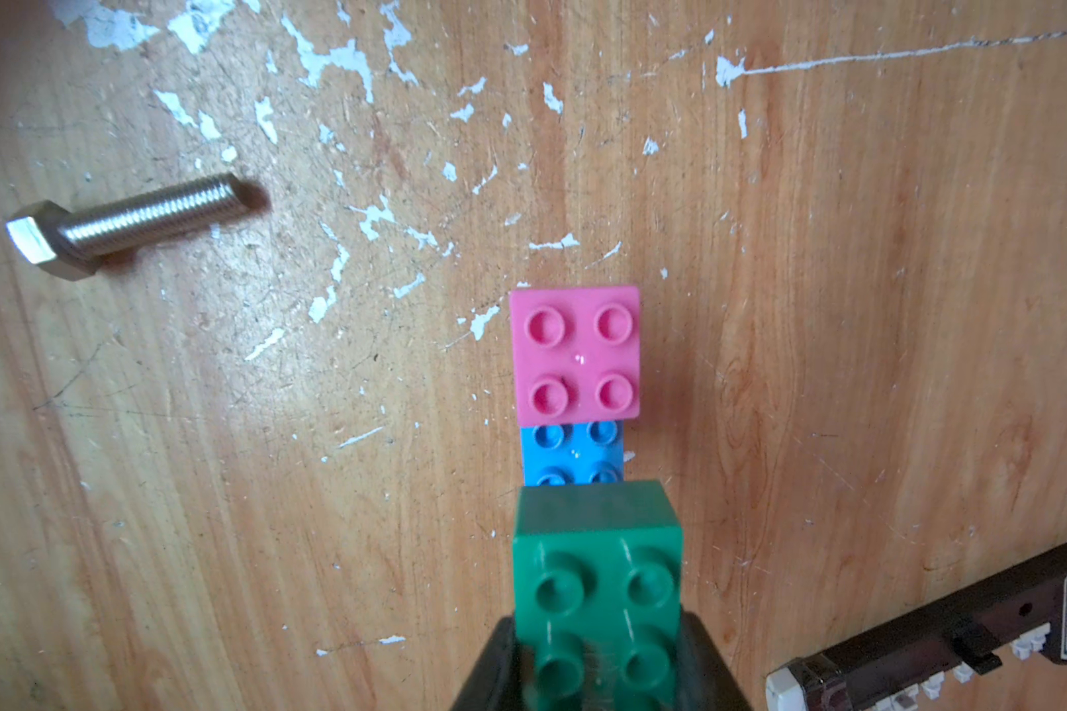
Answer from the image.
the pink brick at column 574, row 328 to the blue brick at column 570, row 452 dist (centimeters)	2.8
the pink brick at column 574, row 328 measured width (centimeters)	2.7
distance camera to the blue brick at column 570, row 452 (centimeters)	10.4
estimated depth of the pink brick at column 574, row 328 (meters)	0.094
